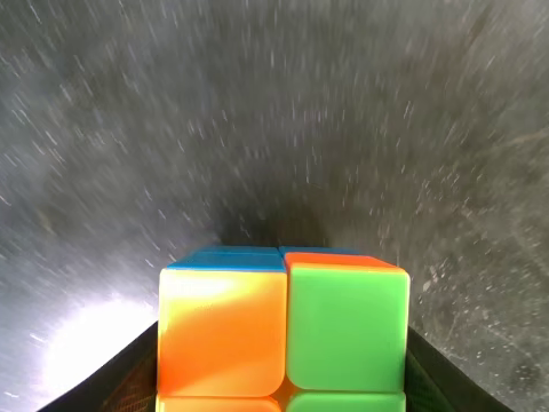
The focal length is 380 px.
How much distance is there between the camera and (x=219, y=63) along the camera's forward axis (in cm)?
14.5

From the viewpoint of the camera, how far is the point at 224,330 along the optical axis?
7.7 cm

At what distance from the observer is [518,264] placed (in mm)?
147

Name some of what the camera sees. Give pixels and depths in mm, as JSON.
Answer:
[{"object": "blocky plastic puzzle cube", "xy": [285, 326], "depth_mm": 78}]

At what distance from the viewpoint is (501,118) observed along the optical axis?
151mm

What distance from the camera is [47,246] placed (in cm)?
13.6

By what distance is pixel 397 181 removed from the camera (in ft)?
0.481

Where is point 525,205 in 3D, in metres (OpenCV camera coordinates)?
(0.103, 0.000, 0.149)

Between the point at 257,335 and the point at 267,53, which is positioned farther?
the point at 267,53

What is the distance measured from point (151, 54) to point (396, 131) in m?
0.099

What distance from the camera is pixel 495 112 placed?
0.496 feet

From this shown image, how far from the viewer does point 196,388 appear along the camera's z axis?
7.6 centimetres

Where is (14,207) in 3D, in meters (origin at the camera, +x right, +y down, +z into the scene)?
(-0.093, 0.001, 0.136)

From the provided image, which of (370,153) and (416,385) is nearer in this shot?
(416,385)

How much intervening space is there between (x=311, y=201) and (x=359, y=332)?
0.234ft

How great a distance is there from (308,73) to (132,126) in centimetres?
7.0

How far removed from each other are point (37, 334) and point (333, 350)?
0.368 ft
